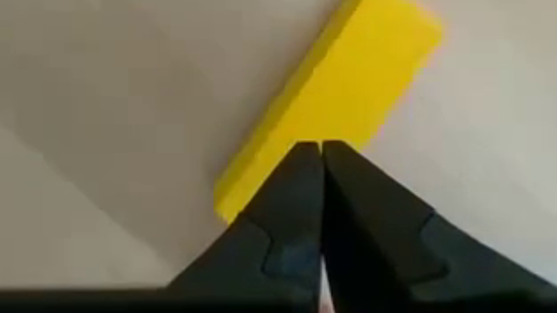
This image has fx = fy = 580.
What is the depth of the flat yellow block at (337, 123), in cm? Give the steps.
Actual size: about 2.8 cm
Edge pixels: (283, 87), (367, 143)
Apparent size = sqrt((367 - 283)^2 + (143 - 87)^2) = 101 px
Depth = focal length * actual size / apparent size = 580 * 2.8 / 101 = 16.1 cm
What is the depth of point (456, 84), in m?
0.174
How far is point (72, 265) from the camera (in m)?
0.170
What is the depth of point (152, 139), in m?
0.165
